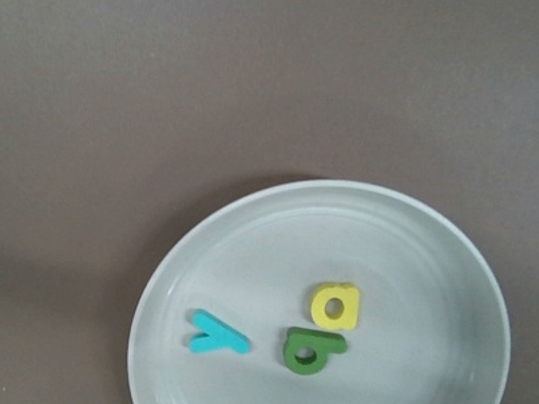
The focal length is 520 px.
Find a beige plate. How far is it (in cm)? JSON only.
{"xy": [419, 335], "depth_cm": 28.5}
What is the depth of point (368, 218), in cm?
26.1
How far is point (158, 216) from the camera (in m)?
0.27
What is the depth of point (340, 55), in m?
0.25
